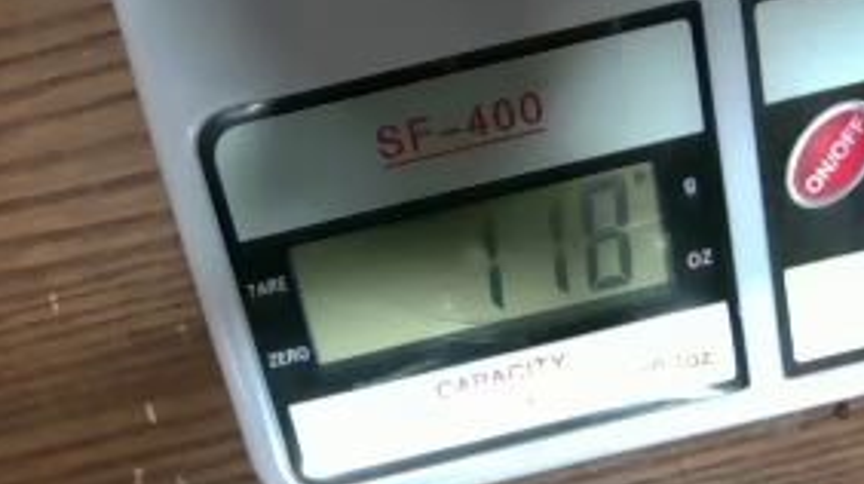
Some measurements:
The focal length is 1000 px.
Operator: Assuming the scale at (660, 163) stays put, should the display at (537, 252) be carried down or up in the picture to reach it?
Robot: up
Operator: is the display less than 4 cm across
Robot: yes
